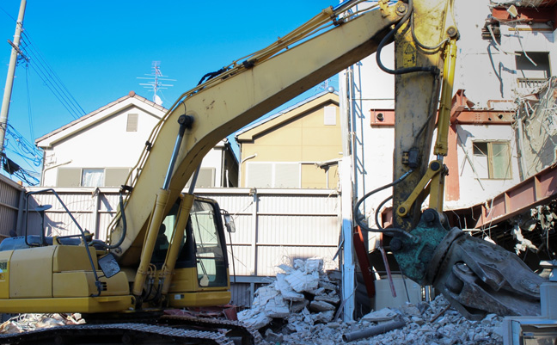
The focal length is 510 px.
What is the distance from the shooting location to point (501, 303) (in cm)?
391

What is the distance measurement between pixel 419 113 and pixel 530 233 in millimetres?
7813

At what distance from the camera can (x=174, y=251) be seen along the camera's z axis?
6.50 meters

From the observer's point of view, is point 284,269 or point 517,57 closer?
point 284,269

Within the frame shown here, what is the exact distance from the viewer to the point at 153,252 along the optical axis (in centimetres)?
652

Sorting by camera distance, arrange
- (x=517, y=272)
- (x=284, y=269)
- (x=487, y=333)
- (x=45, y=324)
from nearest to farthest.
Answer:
(x=517, y=272) < (x=487, y=333) < (x=45, y=324) < (x=284, y=269)

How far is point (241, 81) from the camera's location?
19.2 ft

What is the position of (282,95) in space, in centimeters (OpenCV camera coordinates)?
(4, -85, 560)

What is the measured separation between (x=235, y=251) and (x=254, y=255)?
0.54 metres

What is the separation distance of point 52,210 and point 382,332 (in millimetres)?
10234

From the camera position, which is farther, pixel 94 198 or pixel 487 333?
pixel 94 198

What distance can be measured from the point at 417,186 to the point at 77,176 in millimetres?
16040

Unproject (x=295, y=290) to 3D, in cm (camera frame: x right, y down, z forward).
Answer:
(39, 278, 1193)

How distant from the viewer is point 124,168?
18.1 meters

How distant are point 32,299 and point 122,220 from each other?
55.4 inches

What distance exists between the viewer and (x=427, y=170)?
453 cm

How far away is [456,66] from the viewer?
54.1ft

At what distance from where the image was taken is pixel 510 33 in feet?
54.7

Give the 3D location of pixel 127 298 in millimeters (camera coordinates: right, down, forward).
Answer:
(-1836, 1538, 6080)

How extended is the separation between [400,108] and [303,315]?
305 inches

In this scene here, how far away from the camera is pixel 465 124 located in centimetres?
1551

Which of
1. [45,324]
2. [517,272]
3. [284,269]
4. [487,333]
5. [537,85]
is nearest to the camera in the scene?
[517,272]

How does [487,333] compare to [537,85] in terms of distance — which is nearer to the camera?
[487,333]
